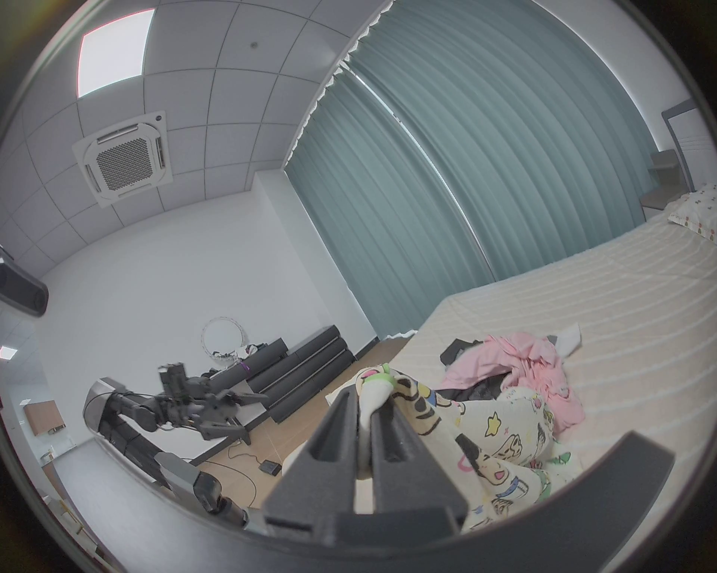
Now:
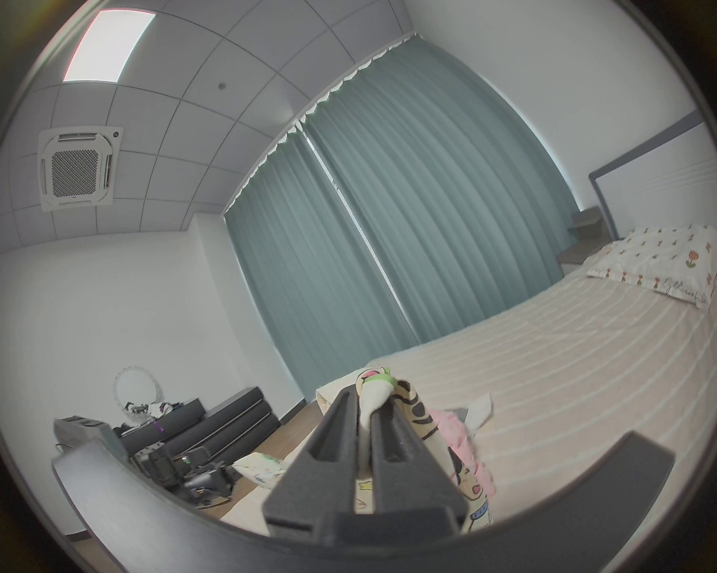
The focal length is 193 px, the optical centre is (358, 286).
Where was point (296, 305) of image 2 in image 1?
[368, 246]
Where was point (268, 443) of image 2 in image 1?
[343, 376]
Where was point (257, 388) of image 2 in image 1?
[333, 327]
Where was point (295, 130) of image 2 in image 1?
[341, 70]
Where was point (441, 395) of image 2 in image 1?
[526, 326]
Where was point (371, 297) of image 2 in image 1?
[446, 232]
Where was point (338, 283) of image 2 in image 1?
[411, 219]
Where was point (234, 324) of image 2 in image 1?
[309, 269]
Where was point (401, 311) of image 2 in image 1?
[479, 246]
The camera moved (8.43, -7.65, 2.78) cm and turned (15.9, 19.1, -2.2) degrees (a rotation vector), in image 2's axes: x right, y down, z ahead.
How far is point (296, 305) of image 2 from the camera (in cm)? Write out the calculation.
Same point in image 1: (368, 246)
Lens distortion: small
Corrected for the turn = (368, 246) rotated by (-15.9, -19.1, 2.2) degrees = (303, 299)
Parallax in x = 303 - 296 = 7 px, too small to triangulate
Depth: about 203.5 cm
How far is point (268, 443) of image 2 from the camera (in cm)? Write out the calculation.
Same point in image 1: (343, 376)
Lens distortion: too large to triangulate
Depth: about 152.6 cm
